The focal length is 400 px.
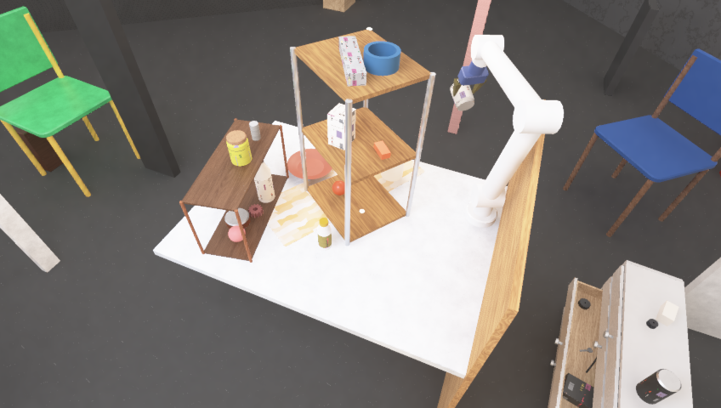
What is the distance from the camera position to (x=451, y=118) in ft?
9.097

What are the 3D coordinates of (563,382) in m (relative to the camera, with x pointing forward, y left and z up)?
(1.469, -0.739, -0.652)

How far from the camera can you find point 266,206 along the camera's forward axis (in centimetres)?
151.0

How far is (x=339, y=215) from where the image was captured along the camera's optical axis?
148.0 cm

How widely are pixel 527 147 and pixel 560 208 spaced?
1.467 m

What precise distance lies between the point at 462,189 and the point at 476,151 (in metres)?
1.214

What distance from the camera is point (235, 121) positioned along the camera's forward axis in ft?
4.750

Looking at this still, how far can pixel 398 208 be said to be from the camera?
151.2 centimetres

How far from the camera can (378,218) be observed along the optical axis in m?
1.475

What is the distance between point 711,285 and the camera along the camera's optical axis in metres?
1.674

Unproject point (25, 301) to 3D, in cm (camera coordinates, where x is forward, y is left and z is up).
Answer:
(188.1, 156.6, -45.5)

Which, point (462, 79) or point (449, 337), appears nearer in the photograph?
point (449, 337)

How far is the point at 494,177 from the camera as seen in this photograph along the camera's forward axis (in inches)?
50.81

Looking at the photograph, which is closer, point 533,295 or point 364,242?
point 364,242

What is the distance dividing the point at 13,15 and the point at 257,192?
170.5cm

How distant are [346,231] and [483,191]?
49.0cm

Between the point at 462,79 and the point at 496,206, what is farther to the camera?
the point at 462,79
